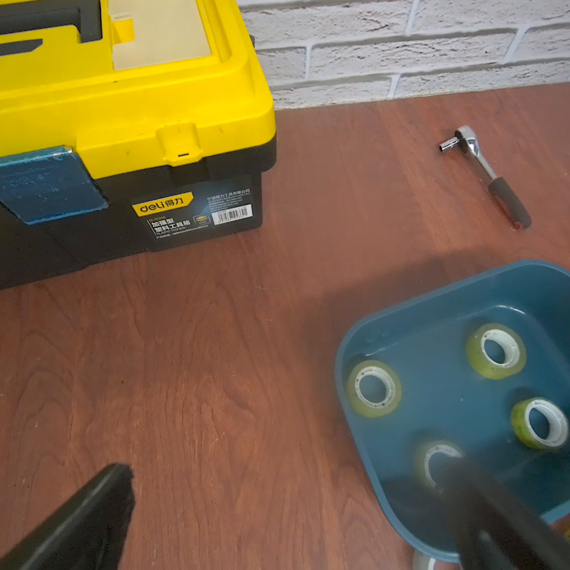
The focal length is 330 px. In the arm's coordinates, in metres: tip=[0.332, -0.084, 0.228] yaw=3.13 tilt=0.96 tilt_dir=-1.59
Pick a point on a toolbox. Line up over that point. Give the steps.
Toolbox: pixel (49, 126)
Spot straight below the gripper: (289, 472)
Gap right in the picture: about -0.162 m
Gap up in the picture: about 0.192 m
Picture right, in the arm's axes = (cos(yaw), sin(yaw)) = (cos(3.13), sin(3.13)) = (-1.000, 0.012)
Picture up, in the arm's axes = (-sin(yaw), cos(yaw)) = (-0.012, -1.000)
Move = gap right * picture right + gap up * picture up = -0.162 * (-1.000, 0.012) + 0.192 * (-0.012, -1.000) = (0.160, -0.194) m
New position = tip + move = (0.332, -0.084) + (0.160, -0.194) = (0.492, -0.278) m
Distance to move = sqrt(0.160^2 + (-0.194)^2) = 0.251 m
Already lined up (within 0.02 m)? 0.251 >= 0.02, so no
